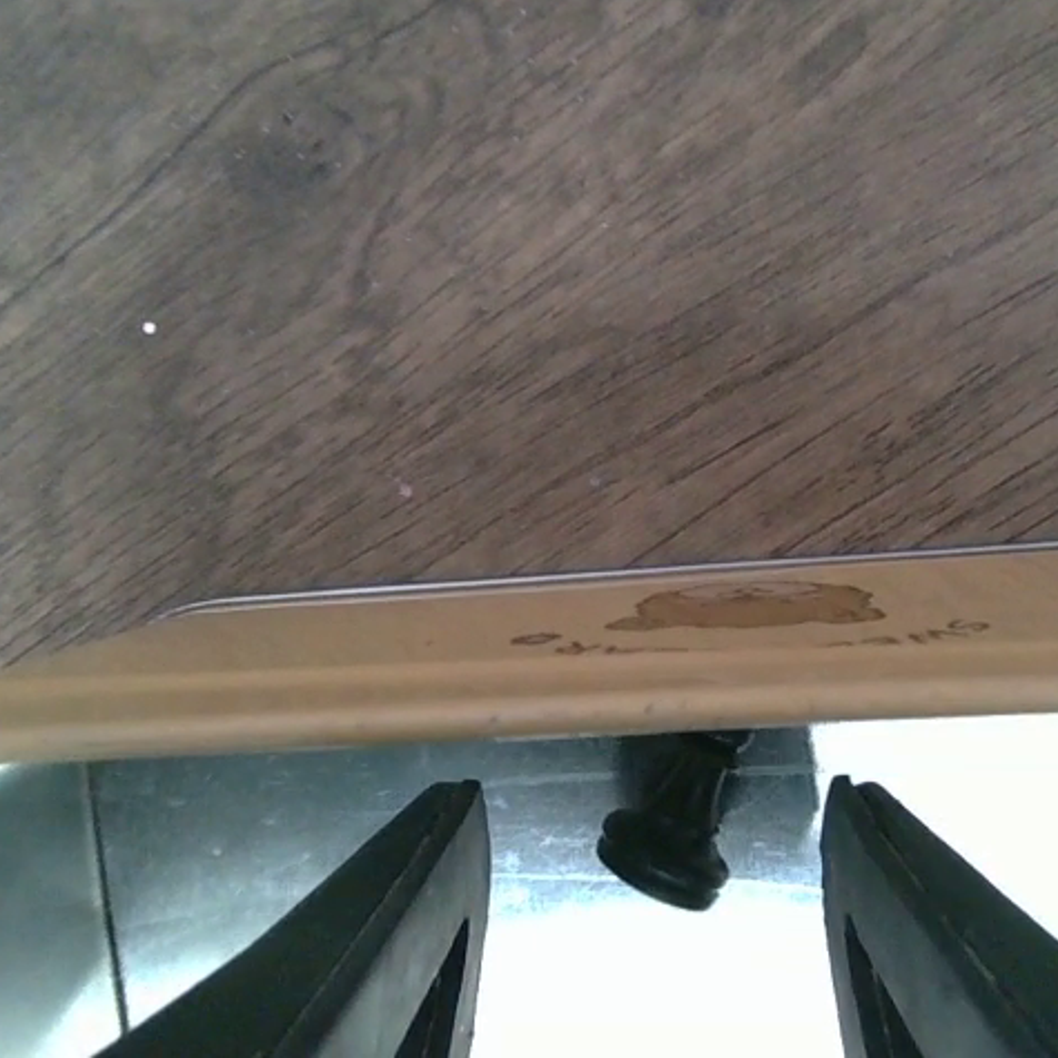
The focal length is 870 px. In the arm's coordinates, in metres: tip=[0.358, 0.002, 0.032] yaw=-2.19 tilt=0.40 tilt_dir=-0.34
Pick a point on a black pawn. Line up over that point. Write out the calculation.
Black pawn: pixel (660, 847)
Going straight down, the gripper lands at: (663, 802)
Error right in the image: about 0.000 m
Error up in the image: about -0.005 m
Image right, in the arm's axes = (cos(yaw), sin(yaw)) = (cos(-2.19), sin(-2.19)) = (-0.580, -0.814)
Image up, in the arm's axes = (-sin(yaw), cos(yaw)) = (0.814, -0.580)
Move = error right * image right + error up * image up = 0.000 * (-0.580, -0.814) + (-0.005) * (0.814, -0.580) = (-0.004, 0.003) m
Target = tip + move = (0.358, 0.002) + (-0.004, 0.003) = (0.354, 0.005) m
Length of the move = sqrt((-0.004)^2 + 0.003^2) = 0.005 m
Already lined up (within 0.02 m)? 0.005 < 0.02, so yes
